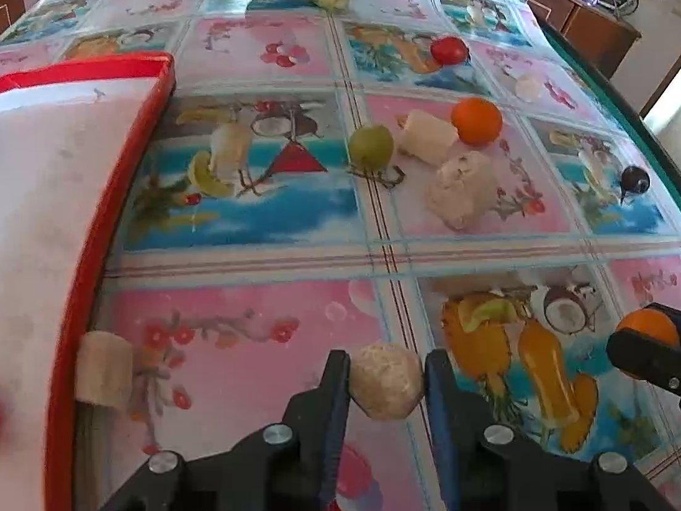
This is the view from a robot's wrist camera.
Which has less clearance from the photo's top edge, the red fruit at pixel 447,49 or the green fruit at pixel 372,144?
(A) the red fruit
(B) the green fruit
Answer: A
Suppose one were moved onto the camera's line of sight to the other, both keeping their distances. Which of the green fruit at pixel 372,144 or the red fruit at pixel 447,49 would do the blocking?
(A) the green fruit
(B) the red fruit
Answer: A
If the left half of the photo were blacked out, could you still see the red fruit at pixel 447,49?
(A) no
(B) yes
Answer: B
